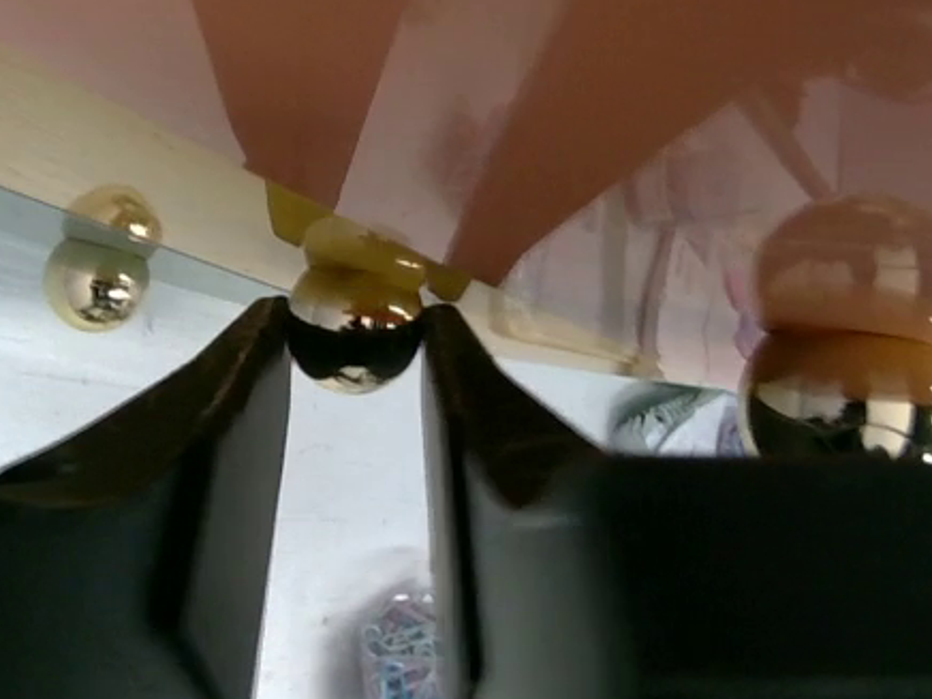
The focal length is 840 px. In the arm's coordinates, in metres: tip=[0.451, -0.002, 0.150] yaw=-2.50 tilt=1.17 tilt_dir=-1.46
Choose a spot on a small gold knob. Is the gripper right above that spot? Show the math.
Small gold knob: at (353, 343)
Spot straight below the gripper: (355, 320)
Gap right in the image ≈ -0.007 m
Gap up in the image ≈ -0.003 m
Image right, in the arm's axes = (cos(yaw), sin(yaw)) = (cos(-2.50), sin(-2.50)) = (-0.801, -0.598)
Image up, in the arm's axes = (-sin(yaw), cos(yaw)) = (0.598, -0.801)
Move = gap right × image right + gap up × image up = -0.007 × (-0.801, -0.598) + (-0.003) × (0.598, -0.801) = (0.004, 0.007) m
New position = tip + move = (0.451, -0.002) + (0.004, 0.007) = (0.455, 0.005) m
Distance to move = √(0.004² + 0.007²) = 0.008 m
Lined up (within 0.02 m)? 0.008 < 0.02, so yes
